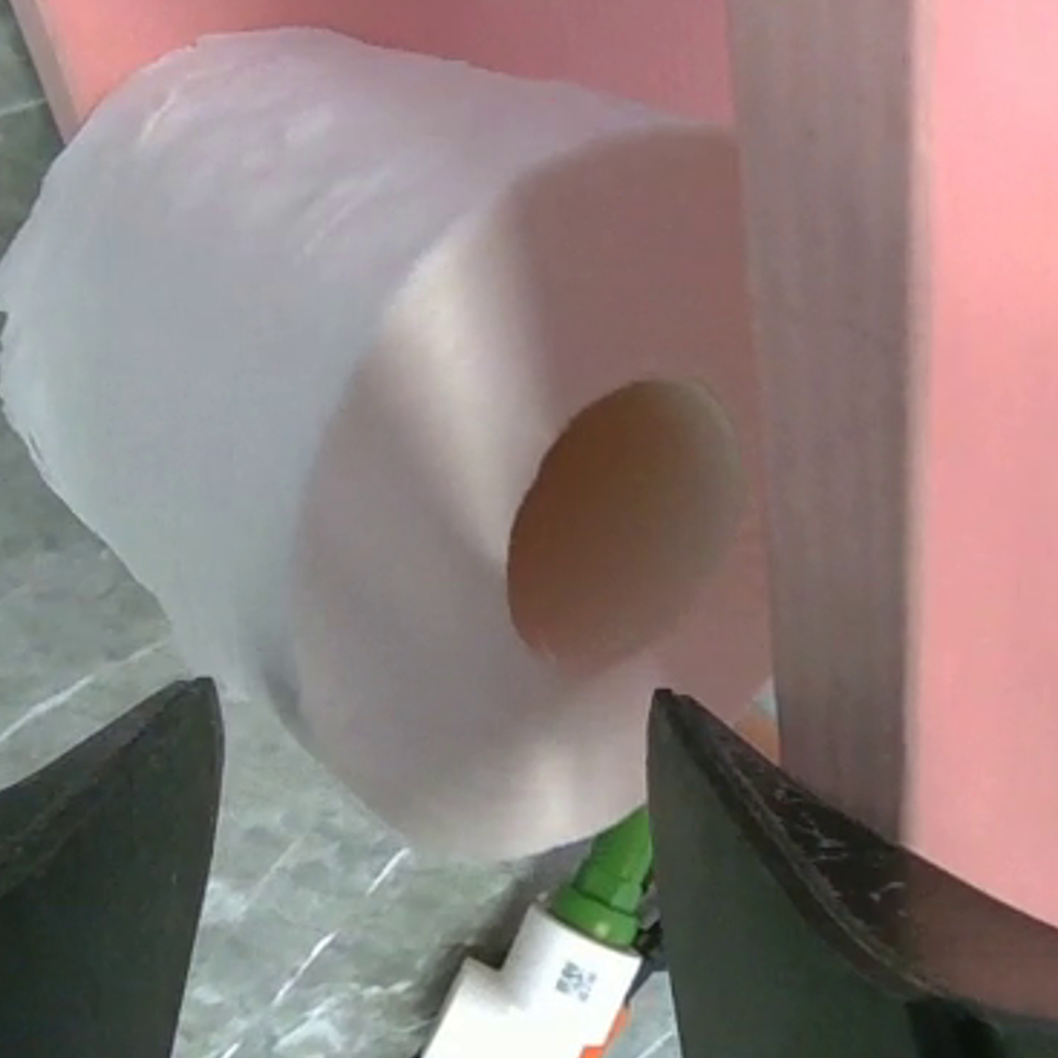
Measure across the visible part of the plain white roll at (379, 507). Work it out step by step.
Actual size: about 11.0 cm
Opposite edges: (359, 45), (393, 826)
Size in pixels = sqrt((393 - 359)^2 + (826 - 45)^2) = 782 px
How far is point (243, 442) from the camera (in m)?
0.14
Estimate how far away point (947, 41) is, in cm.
7.0
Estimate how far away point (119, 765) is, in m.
0.11
